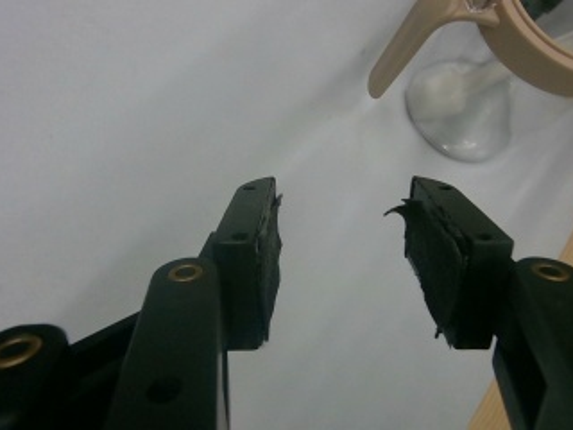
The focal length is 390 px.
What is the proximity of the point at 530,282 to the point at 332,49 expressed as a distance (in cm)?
21.5

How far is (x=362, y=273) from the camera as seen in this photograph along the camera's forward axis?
8.25 inches

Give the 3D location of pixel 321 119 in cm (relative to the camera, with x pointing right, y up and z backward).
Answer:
(2.1, 5.7, -23.1)

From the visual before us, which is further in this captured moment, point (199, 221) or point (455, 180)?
point (455, 180)

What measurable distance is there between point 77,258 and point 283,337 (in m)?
0.105

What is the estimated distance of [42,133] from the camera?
0.674 feet

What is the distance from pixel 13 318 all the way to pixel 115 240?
0.052 meters

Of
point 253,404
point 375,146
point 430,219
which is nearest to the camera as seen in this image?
point 430,219

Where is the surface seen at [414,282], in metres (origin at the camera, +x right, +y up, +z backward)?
(0.071, -0.037, -0.212)

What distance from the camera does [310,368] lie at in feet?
0.628

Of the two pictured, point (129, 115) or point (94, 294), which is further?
point (129, 115)

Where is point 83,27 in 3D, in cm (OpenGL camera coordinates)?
(-11.3, 10.5, -22.5)

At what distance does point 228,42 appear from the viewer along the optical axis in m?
0.236

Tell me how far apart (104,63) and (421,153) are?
190 mm

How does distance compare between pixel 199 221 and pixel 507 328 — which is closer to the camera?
pixel 507 328

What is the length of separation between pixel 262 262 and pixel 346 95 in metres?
0.180

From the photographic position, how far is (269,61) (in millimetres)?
237

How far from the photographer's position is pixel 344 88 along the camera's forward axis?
0.787 ft

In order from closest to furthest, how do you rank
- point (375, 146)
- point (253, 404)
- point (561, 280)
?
point (561, 280)
point (253, 404)
point (375, 146)

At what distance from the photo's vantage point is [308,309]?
0.655 feet

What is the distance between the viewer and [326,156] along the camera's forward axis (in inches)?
8.86

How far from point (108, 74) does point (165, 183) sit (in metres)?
0.071

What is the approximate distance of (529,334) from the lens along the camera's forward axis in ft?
0.205
